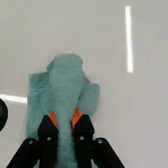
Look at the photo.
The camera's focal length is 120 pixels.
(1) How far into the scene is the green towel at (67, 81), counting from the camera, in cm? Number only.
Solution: 14.9
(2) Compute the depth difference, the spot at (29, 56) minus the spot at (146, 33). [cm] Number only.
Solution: -8.0
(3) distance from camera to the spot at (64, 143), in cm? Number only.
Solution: 10.7
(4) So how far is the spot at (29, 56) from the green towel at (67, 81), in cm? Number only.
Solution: 17.6
